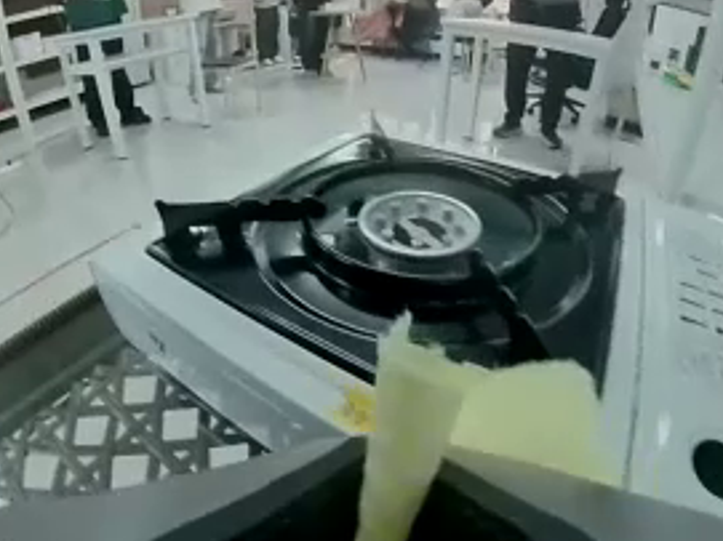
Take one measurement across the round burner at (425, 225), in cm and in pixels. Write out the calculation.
Physical span ~ 6.9 cm
Endpoints: (358, 225), (481, 225)
Span in the image = 481 - 358 = 123 px
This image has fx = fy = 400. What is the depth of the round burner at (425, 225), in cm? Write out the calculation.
Depth = focal length * physical span / span in the image = 400 * 6.9 / 123 = 22.4 cm
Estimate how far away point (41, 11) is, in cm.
280.6
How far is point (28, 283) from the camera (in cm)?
125.9
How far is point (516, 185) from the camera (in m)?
0.256
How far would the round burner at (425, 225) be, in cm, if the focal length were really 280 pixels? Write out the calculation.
Depth = focal length * physical span / span in the image = 280 * 6.9 / 123 = 15.7 cm
